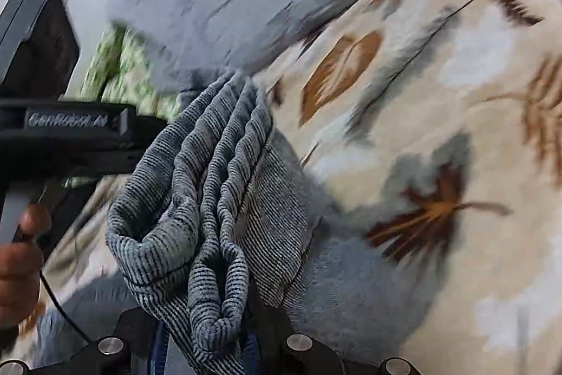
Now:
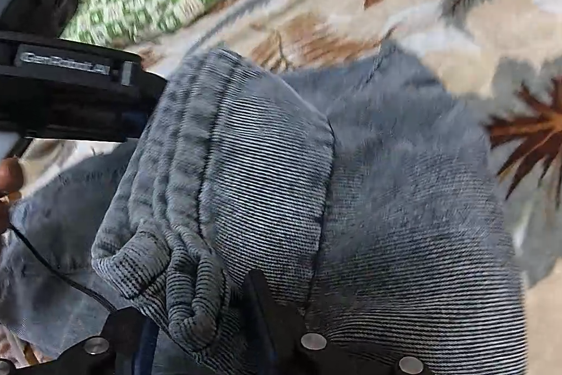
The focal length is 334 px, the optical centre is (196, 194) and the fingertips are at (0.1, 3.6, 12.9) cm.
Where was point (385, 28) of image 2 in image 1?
[308, 152]
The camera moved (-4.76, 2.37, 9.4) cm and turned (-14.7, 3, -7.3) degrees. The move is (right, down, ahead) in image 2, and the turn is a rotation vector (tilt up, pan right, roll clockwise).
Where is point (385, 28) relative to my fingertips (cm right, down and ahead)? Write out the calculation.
In image 1: (308, 152)
Lens distortion: too large to triangulate
Depth ≈ 22.2 cm
Right of the camera ≈ 15.8 cm
Down from the camera ≈ -13.8 cm
Offset = (right, down, depth) − fingertips = (15.8, -13.8, 22.2) − (0.1, 3.6, 12.9) = (15.7, -17.4, 9.3) cm
Between the fingers? no
